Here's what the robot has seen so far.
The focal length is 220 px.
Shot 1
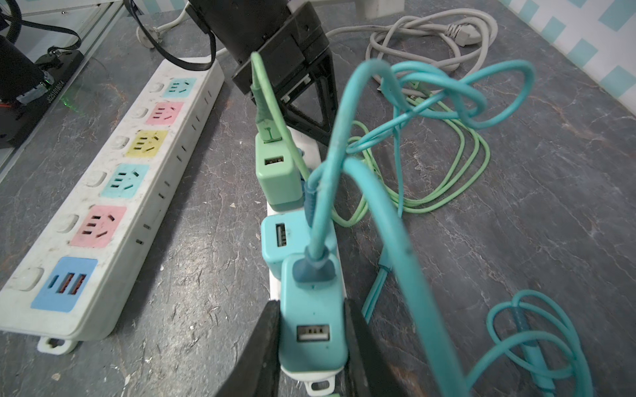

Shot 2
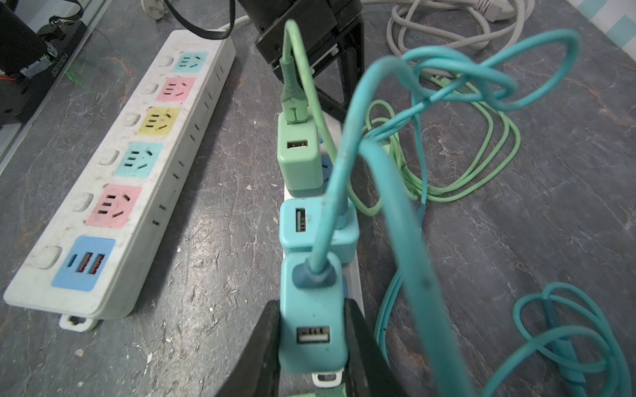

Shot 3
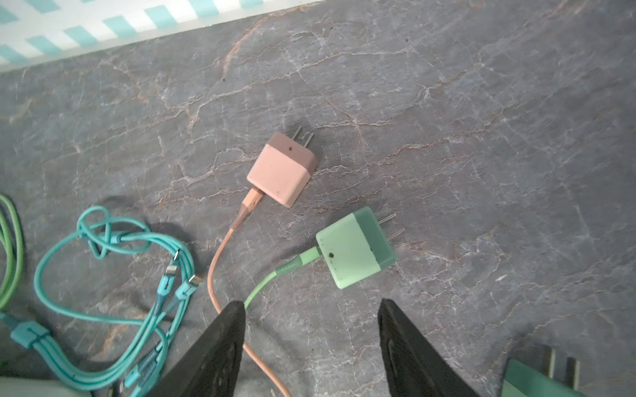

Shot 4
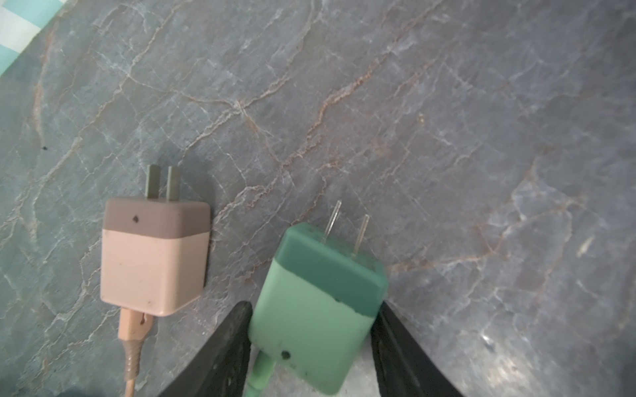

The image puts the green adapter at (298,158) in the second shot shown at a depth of 12.5 centimetres.
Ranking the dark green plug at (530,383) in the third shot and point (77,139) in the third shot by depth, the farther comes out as point (77,139) in the third shot.
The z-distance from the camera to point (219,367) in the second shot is 15.1 centimetres.
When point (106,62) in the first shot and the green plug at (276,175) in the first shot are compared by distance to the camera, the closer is the green plug at (276,175) in the first shot.
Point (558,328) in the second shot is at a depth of 13.8 centimetres.
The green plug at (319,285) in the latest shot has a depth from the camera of 7.7 centimetres.
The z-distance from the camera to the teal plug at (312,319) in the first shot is 8.2 centimetres.
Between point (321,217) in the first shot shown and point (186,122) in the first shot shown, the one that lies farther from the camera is point (186,122) in the first shot shown.
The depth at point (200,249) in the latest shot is 10.9 centimetres.
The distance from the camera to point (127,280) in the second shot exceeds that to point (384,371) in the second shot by 10.0 centimetres.
